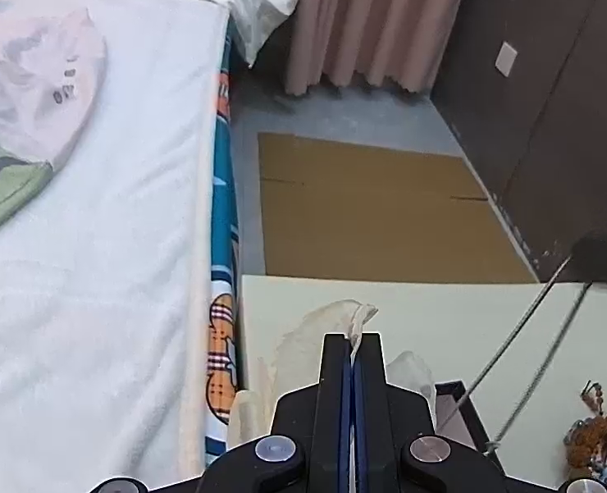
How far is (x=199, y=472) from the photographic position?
293 mm

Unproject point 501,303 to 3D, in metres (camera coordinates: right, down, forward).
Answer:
(0.192, 0.057, 0.465)

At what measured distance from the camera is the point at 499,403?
37.7 centimetres

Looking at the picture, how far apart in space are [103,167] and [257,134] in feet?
3.337

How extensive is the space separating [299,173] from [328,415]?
4.265 ft

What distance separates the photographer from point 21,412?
288mm

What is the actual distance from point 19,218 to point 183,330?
19.9 centimetres

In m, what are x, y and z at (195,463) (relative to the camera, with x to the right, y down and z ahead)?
(-0.070, 0.138, 0.296)

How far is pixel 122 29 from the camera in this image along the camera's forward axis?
0.791 m

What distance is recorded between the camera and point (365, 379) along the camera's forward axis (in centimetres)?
10.2

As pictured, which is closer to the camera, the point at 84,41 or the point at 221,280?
the point at 221,280

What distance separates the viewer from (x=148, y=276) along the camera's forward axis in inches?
15.86

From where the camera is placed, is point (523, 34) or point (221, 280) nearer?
point (221, 280)

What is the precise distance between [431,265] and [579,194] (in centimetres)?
40.4

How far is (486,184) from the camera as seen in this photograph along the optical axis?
4.908ft

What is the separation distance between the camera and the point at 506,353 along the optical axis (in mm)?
418

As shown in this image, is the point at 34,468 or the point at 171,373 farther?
the point at 171,373
